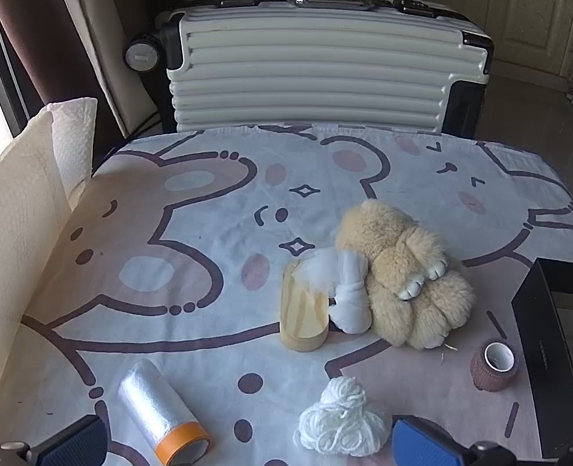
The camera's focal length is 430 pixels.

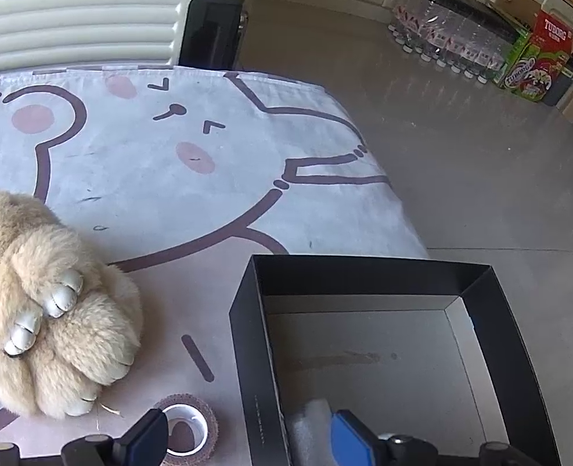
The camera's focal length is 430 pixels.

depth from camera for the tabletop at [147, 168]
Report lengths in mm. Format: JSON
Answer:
{"estimate_mm": 369}
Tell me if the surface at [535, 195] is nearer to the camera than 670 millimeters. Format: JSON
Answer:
{"estimate": false}
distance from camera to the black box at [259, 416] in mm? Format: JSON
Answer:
{"estimate_mm": 225}
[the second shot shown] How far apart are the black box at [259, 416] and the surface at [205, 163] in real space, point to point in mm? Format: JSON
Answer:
{"estimate_mm": 244}
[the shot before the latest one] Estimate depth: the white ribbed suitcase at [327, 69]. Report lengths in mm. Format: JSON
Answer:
{"estimate_mm": 598}
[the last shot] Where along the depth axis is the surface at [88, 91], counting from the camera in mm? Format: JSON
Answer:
{"estimate_mm": 416}
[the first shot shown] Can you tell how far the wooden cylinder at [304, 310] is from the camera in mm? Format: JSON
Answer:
{"estimate_mm": 382}
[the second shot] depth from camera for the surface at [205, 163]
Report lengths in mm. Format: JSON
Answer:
{"estimate_mm": 392}
